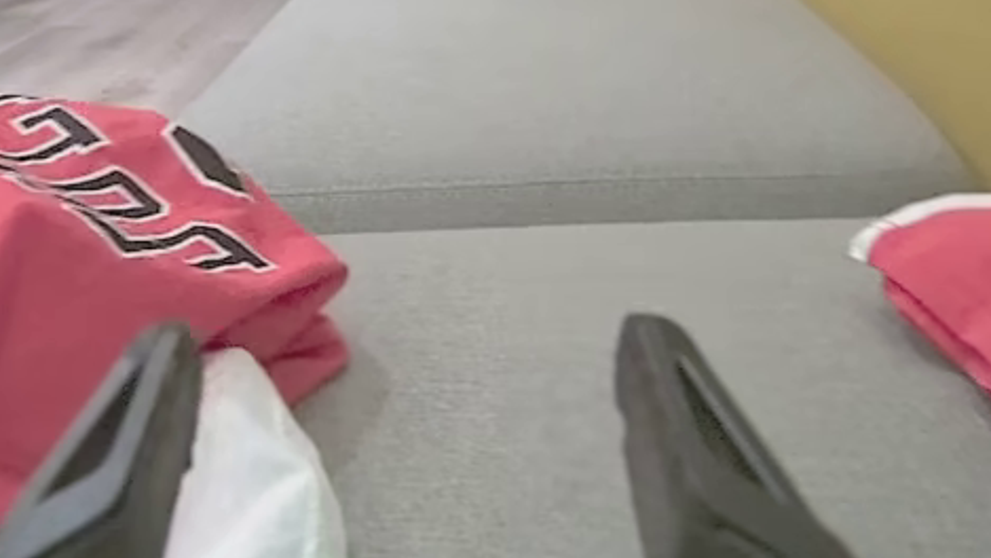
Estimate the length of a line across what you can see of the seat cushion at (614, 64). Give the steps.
Actual span ≈ 49.1 cm
Opposite edges: (223, 77), (861, 57)
Span in pixels = √((861 − 223)² + (77 − 57)²) = 638 px
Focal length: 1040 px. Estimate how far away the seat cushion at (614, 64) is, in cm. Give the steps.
Distance = focal length × actual span / span in pixels = 1040 × 49.1 / 638 = 80.0 cm
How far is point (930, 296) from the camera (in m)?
0.34
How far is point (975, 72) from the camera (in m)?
0.69
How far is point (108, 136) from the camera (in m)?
0.34
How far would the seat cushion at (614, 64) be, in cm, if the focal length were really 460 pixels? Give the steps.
Distance = focal length × actual span / span in pixels = 460 × 49.1 / 638 = 35.4 cm
